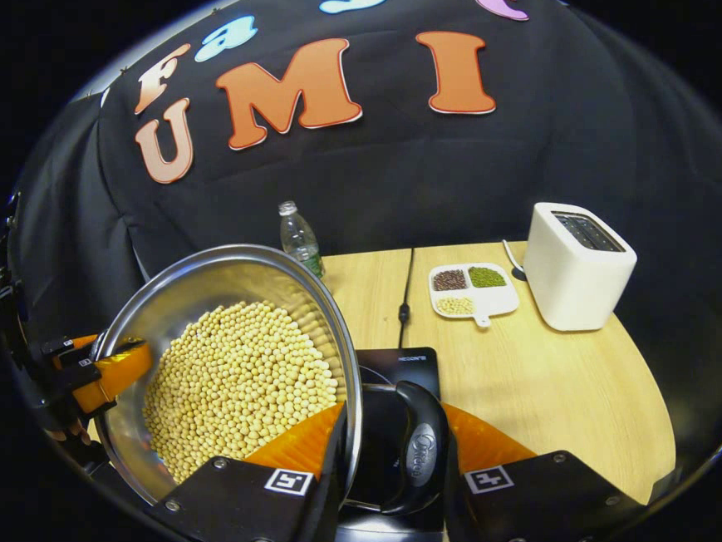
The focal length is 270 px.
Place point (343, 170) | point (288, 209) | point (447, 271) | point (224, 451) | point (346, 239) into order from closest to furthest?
point (224, 451), point (288, 209), point (447, 271), point (343, 170), point (346, 239)

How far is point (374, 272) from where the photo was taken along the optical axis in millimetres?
597

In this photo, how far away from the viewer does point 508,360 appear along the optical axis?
1.030 feet

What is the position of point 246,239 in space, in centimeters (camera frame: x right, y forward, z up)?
(-37.0, 80.2, 11.7)

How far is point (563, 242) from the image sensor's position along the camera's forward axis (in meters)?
0.281

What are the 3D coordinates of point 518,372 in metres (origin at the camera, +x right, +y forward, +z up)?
(0.212, 0.291, -0.154)

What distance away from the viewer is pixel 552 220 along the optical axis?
331mm

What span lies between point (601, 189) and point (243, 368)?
0.878 metres

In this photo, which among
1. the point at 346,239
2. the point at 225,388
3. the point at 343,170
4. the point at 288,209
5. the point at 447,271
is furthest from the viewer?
the point at 346,239

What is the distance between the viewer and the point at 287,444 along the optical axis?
0.085m

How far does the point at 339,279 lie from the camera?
60.0 centimetres

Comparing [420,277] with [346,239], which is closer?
[420,277]

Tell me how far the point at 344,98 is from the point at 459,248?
483 millimetres

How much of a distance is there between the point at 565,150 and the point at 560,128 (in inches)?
2.75

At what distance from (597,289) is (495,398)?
0.218 meters

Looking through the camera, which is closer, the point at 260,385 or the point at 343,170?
the point at 260,385

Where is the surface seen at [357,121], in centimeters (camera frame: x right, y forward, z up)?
(-1.6, 52.3, 38.7)

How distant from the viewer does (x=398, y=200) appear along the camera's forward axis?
2.143 feet

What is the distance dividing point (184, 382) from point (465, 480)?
9.51 inches

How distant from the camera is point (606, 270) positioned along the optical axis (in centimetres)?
23.2

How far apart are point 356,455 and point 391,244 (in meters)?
0.689

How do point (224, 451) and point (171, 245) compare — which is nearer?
point (224, 451)

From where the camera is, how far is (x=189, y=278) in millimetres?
216
